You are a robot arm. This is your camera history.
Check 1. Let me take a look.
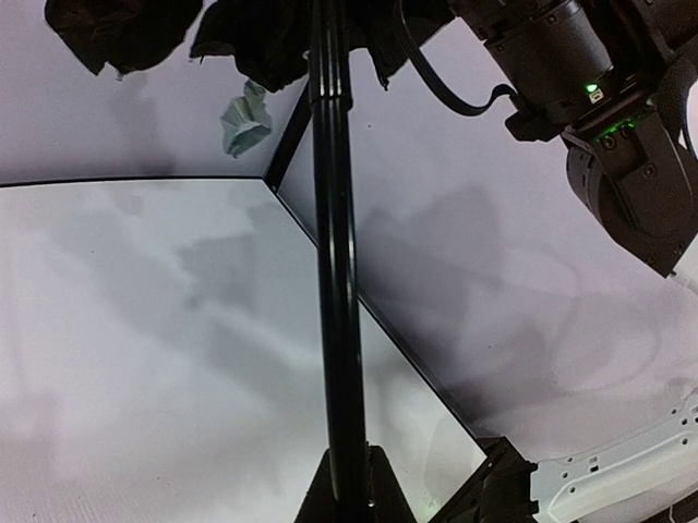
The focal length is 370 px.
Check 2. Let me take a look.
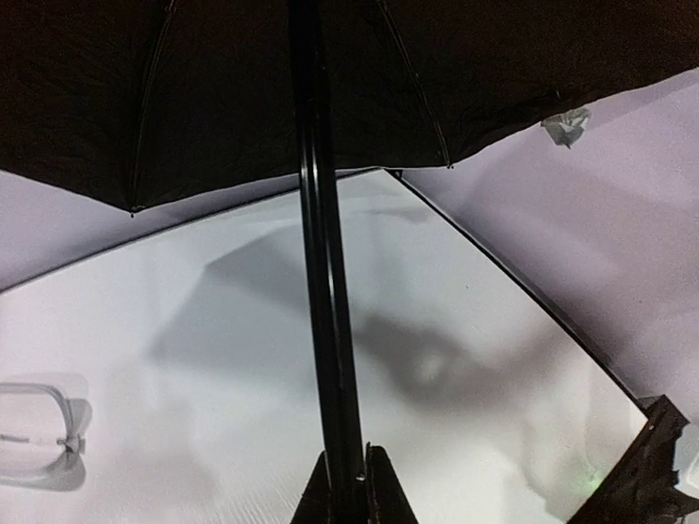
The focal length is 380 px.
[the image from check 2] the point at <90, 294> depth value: 50.5 centimeters
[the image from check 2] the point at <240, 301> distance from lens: 51.2 centimeters
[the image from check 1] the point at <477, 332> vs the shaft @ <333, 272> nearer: the shaft @ <333, 272>
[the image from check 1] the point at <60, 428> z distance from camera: 27.4 centimeters
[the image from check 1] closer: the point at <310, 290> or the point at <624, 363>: the point at <624, 363>
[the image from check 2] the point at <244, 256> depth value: 57.6 centimeters
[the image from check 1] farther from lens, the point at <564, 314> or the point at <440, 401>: the point at <440, 401>
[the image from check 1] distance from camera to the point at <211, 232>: 60.2 centimeters
